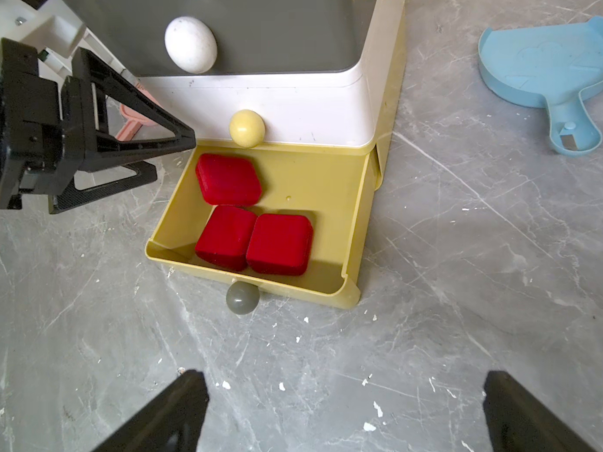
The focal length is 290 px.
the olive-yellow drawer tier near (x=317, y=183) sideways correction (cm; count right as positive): -2.5
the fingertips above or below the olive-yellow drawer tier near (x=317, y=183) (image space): below
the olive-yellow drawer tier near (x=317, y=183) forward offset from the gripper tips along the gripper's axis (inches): 9.9
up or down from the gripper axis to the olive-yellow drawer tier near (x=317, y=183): down
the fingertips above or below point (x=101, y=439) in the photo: above
